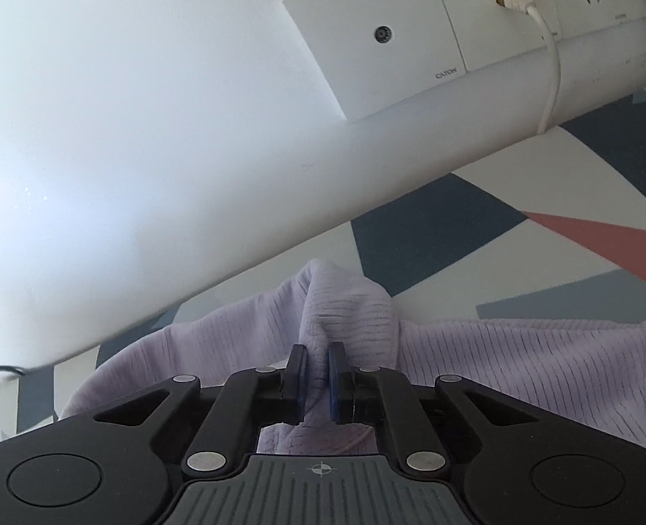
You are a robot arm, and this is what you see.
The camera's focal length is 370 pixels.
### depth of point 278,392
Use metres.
0.095 metres from the camera.

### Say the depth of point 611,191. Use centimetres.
17.7 centimetres from the camera.

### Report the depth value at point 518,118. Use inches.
The camera is 9.4 inches from point 518,118.

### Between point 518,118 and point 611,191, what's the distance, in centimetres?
They're about 9.4 centimetres apart.

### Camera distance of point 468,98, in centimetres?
Maybe 22.5 centimetres.

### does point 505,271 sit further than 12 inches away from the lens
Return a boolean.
false

